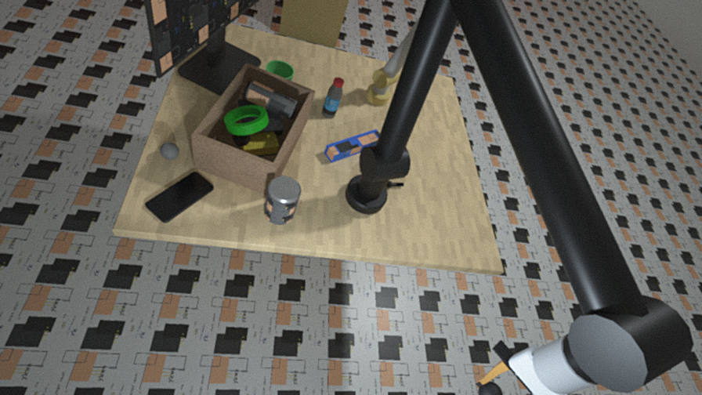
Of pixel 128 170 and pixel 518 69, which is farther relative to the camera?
pixel 128 170

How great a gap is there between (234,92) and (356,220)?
46.3 cm

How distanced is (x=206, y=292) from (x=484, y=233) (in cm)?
101.9

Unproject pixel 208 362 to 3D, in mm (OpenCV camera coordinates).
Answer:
(-489, 567, 1278)

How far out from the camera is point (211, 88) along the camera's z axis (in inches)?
42.10

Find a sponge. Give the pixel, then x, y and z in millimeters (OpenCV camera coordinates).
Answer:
[262, 144], at (-232, -138, 970)

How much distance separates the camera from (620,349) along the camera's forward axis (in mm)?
405

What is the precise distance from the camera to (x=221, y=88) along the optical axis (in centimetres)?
108.1

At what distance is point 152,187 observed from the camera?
33.95 inches

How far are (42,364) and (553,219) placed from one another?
1470mm

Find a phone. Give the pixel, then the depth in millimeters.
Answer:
(179, 197), 860 millimeters

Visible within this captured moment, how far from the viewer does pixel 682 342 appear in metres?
0.415

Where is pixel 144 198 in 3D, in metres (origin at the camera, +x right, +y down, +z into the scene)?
(-0.468, 0.003, 0.842)

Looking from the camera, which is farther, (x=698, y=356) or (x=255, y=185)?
(x=698, y=356)

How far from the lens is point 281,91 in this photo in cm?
104.1

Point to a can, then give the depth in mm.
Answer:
[270,99], 946 mm

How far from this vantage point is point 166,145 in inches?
34.87

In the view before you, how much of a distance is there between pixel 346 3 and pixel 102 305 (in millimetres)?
1989

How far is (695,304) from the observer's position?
212.1 centimetres

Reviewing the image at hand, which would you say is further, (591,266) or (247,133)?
(247,133)
